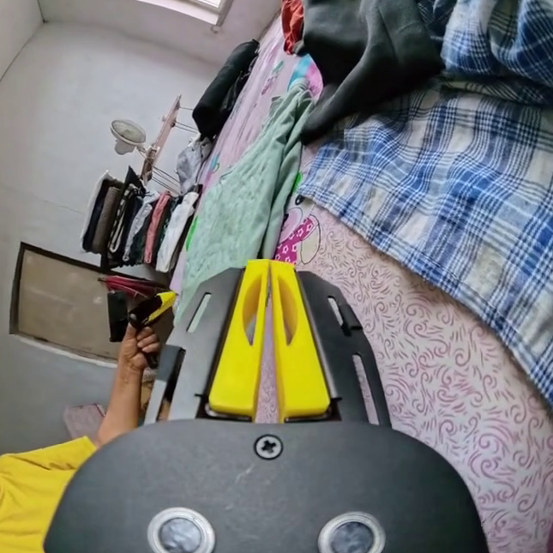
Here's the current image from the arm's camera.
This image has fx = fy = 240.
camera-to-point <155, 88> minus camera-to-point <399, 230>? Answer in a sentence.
The depth of point <155, 88> exceeds that of point <399, 230> by 1.91 metres.
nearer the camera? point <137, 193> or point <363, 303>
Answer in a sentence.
In the depth comparison of point <137, 193> and point <363, 303>, the closer one is point <363, 303>.
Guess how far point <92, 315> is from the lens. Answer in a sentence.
The range from the camera to point <92, 315> is 2.24 metres.
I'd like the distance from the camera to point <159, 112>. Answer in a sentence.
From the lens, point <159, 112> is about 2.15 metres away.
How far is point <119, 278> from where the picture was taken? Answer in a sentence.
The estimated depth of point <119, 278> from the camera is 2.26 metres.
